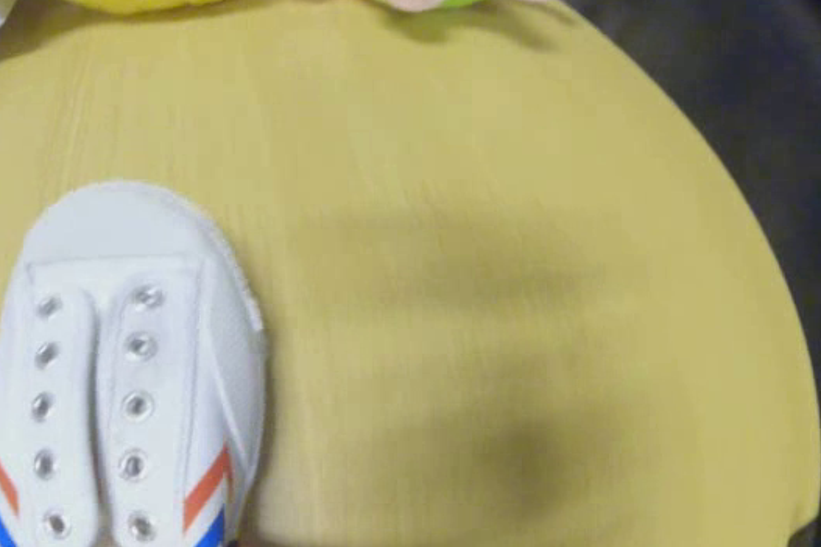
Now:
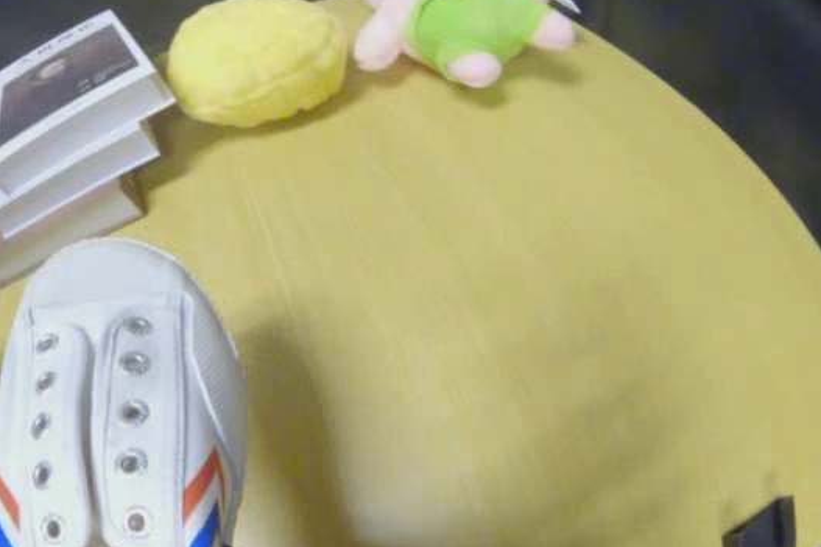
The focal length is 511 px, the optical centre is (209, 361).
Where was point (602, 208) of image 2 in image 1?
[519, 171]
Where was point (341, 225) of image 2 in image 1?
[154, 119]
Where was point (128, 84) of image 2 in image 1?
out of view
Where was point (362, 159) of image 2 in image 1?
[223, 58]
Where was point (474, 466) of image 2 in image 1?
hidden
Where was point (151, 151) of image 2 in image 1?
out of view
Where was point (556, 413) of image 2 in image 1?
[345, 420]
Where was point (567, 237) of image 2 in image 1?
[453, 190]
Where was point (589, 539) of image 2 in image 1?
out of view
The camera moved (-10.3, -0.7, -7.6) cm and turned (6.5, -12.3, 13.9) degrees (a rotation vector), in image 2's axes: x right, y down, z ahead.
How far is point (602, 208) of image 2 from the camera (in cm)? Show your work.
Same point in image 1: (519, 171)
Lens distortion: too large to triangulate
Depth ≈ 26.6 cm
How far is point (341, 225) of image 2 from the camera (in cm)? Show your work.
Same point in image 1: (154, 119)
Lens distortion: too large to triangulate
Depth ≈ 35.0 cm
